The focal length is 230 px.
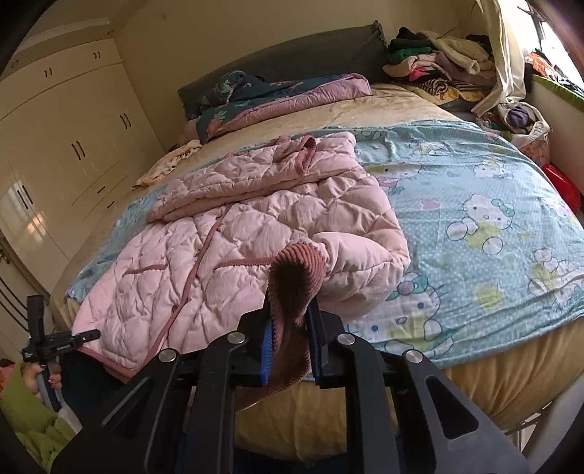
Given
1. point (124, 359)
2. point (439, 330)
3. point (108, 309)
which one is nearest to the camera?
point (439, 330)

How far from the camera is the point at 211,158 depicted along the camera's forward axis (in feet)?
3.07

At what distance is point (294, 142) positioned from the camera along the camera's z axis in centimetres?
41.9

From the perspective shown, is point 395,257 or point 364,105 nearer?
point 395,257

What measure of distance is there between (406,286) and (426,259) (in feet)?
0.13

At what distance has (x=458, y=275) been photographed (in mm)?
184

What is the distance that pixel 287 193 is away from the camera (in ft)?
1.20

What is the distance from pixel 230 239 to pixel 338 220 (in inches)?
5.96

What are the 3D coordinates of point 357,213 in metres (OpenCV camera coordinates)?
(0.077, -0.030, 0.248)

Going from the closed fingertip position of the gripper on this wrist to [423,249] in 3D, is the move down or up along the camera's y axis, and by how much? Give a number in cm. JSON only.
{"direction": "up", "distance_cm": 2.6}

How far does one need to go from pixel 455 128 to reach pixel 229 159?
1.847 feet

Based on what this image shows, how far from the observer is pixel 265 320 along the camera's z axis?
8.5cm

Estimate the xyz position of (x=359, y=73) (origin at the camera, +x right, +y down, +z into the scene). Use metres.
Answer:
(0.598, -1.448, 1.483)

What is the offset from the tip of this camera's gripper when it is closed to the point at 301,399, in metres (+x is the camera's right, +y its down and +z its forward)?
(0.009, 0.104, 0.031)

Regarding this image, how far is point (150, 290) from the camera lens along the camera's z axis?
28.2 centimetres

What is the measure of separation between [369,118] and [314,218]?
636 millimetres

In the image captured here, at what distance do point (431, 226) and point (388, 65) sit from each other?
6.247 feet

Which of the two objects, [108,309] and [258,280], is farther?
[108,309]

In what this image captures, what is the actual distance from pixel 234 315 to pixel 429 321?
0.615 ft

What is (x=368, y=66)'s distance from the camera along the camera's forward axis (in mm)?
1425

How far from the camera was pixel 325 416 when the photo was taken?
140mm

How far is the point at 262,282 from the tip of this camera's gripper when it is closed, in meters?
0.10

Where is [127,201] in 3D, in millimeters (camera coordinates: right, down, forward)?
(-956, -223, 1045)

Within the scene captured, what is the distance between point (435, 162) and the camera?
1.144 ft

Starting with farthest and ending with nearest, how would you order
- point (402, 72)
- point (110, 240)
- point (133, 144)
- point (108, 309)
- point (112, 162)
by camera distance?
point (133, 144), point (112, 162), point (402, 72), point (110, 240), point (108, 309)

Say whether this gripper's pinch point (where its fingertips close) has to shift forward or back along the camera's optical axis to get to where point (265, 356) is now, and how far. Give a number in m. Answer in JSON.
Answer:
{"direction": "back", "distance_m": 0.062}

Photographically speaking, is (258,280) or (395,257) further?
(258,280)
